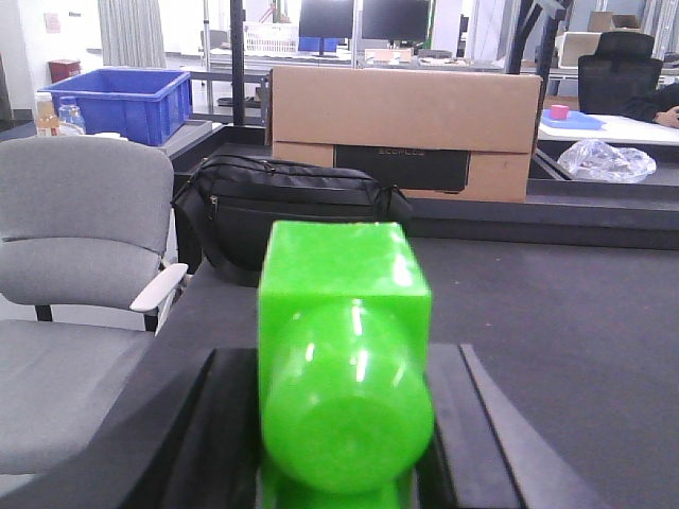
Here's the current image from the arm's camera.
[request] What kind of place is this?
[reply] An indoor office or lab workspace
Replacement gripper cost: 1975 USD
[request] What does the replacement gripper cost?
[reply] 1975 USD
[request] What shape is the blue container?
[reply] Rectangular, with an open top
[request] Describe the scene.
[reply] A shiny bright green object is held up close to the camera, over a dark flat surface. Behind it are a black bag, a brown cardboard box, a blue bin and a light grey chair. Monitors and more desks can be seen in the background.
[request] Calculate the distance from the grey office chair at pixel column 80, row 227 to the surface at column 243, row 397. Tell me briefly.
[reply] About 128.7 centimetres.
